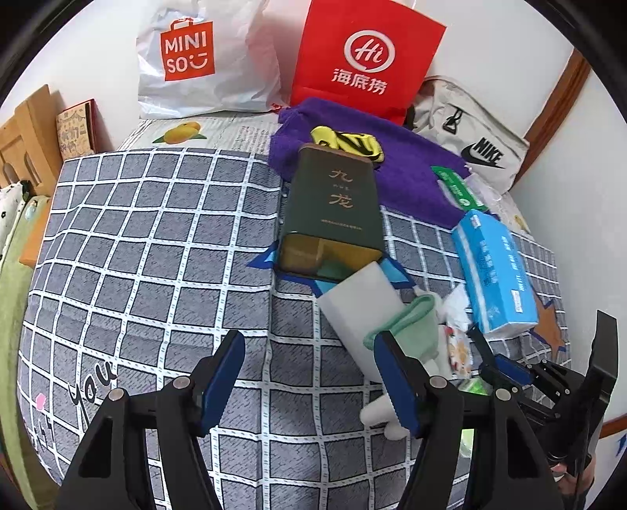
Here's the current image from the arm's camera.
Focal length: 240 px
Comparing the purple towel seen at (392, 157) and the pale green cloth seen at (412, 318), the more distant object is the purple towel.
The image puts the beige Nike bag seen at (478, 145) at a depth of 14.2 in.
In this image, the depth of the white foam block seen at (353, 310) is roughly 6.4 in.
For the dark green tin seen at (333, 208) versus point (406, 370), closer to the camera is point (406, 370).
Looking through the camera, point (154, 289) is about 7.0 in away.
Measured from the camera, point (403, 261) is 9.8 in away.
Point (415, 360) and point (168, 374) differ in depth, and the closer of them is point (415, 360).
